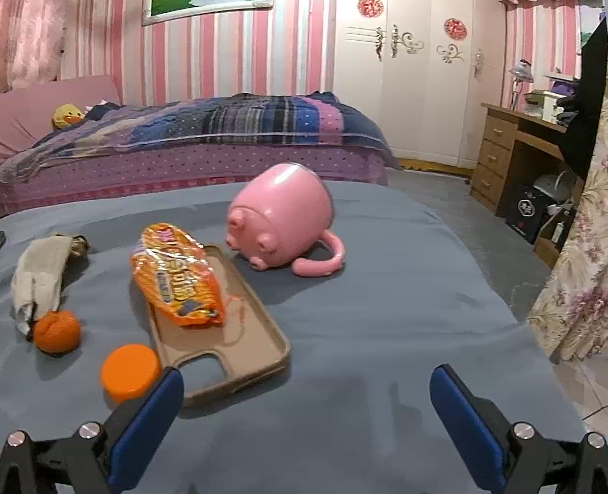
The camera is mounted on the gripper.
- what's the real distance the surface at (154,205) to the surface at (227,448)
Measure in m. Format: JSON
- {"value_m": 0.308}
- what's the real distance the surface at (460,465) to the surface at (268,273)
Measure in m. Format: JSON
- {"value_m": 0.194}
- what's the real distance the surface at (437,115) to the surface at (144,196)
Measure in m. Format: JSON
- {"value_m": 2.572}
